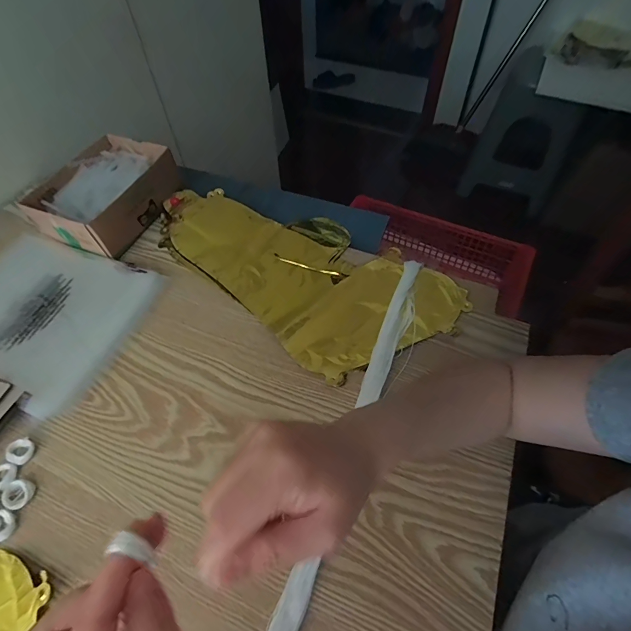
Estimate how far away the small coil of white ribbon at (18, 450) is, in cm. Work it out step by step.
Endpoints: (5, 451), (34, 451)
Physical size ≈ 3.0 cm
Size in the image = 34 - 5 = 29 px
Focal length ≈ 370 px
Distance from the camera = focal length × physical size / size in the image = 370 × 3.0 / 29 = 38.3 cm
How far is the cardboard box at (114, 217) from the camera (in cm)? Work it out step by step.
Endpoints: (59, 241), (156, 144)
Physical size ≈ 20.6 cm
Size in the image = √((156 - 59)² + (241 - 144)²) = 137 px
Distance from the camera = focal length × physical size / size in the image = 370 × 20.6 / 137 = 55.6 cm
